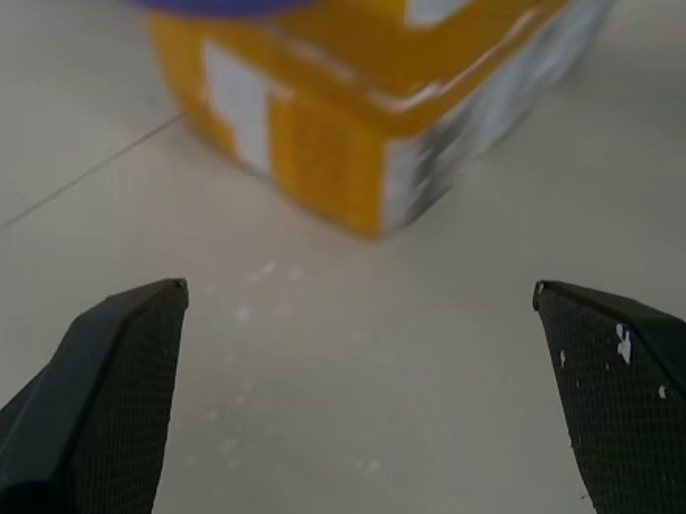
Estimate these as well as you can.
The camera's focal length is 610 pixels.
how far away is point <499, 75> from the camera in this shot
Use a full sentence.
From the lens, point <499, 75> is about 28.8 cm away.
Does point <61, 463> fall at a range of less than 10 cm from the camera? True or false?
true
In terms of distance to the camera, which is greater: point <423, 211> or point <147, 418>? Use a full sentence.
Between point <147, 418> and point <423, 211>, the one that lies farther from the camera is point <423, 211>.
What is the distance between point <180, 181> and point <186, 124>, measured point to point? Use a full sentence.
Point <186, 124> lies at a distance from point <180, 181> of about 4.5 cm.
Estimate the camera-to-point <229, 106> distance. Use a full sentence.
Seen from the camera, point <229, 106> lies at a depth of 30.0 cm.
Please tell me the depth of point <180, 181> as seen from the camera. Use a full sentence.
Point <180, 181> appears at a camera distance of 33.6 cm.
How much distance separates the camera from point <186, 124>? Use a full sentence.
Seen from the camera, point <186, 124> lies at a depth of 36.1 cm.
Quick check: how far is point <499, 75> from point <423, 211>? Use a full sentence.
Going straight from point <499, 75> to point <423, 211> covers 7.6 cm.
